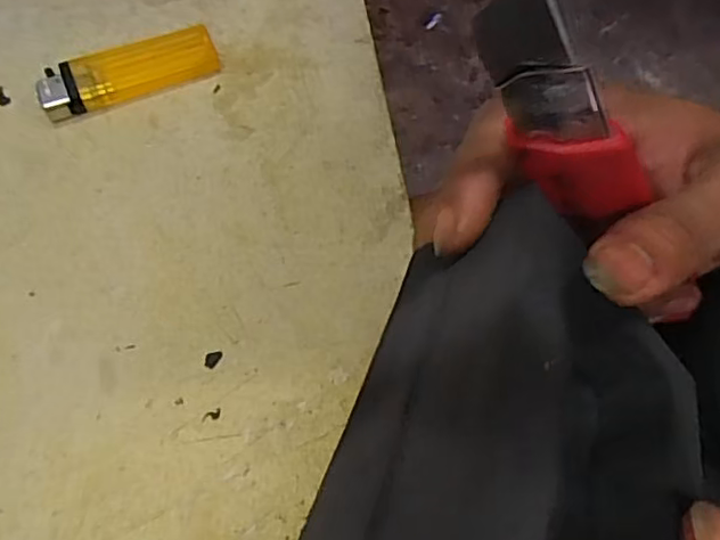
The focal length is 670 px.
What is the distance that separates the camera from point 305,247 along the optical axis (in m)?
0.289

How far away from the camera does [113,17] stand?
13.02 inches

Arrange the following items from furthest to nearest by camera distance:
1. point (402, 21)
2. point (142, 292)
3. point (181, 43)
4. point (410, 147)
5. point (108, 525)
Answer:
point (402, 21), point (410, 147), point (181, 43), point (142, 292), point (108, 525)

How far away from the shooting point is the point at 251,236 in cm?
28.9

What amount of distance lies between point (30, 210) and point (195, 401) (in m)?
0.112

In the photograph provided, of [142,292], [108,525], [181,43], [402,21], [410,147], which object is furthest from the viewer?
[402,21]

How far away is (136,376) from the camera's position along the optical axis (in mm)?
266

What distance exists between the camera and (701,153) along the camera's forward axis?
19.5cm

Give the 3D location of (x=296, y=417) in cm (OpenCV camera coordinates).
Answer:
(-2.5, 5.8, 26.4)

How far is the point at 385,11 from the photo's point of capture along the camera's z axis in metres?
1.238

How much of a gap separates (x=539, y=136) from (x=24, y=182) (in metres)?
0.233

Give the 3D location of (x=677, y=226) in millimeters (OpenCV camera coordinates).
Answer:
(81, -11, 172)

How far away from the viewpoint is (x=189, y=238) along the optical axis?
288 millimetres

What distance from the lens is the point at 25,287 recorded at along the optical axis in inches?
10.91

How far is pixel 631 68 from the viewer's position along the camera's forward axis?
119.3 centimetres

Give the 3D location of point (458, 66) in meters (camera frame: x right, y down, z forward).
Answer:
(0.174, -0.359, 1.191)

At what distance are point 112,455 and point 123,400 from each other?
0.068 feet

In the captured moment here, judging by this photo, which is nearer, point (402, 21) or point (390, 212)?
point (390, 212)

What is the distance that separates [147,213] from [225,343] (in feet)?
0.225

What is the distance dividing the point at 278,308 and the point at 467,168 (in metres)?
0.135

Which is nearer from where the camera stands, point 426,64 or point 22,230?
point 22,230

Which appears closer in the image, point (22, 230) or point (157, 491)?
point (157, 491)

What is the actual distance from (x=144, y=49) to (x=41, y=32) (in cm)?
5.8
